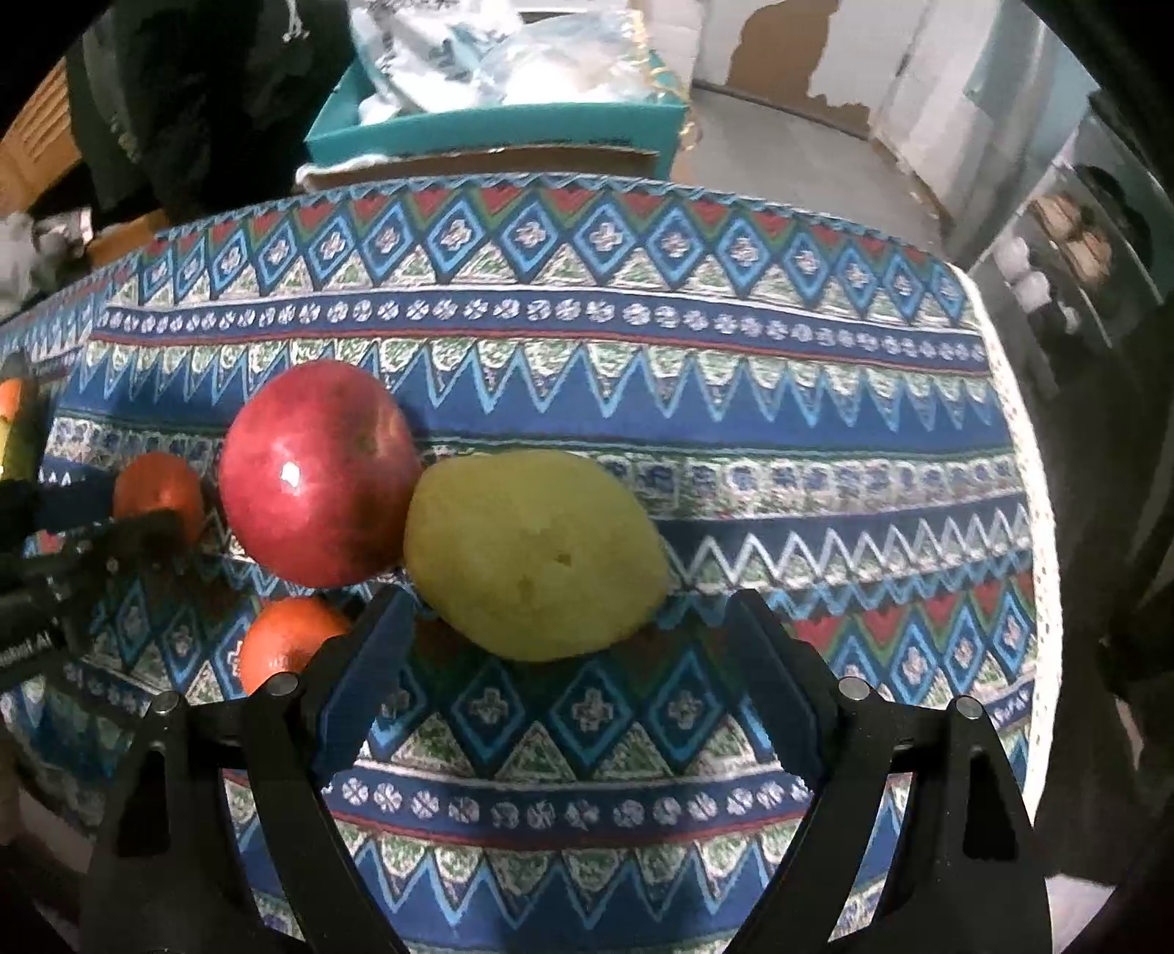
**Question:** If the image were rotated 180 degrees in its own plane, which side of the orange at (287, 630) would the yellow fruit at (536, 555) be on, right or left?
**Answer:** left

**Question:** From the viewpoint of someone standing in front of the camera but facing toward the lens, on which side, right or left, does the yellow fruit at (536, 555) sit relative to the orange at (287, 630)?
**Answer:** left

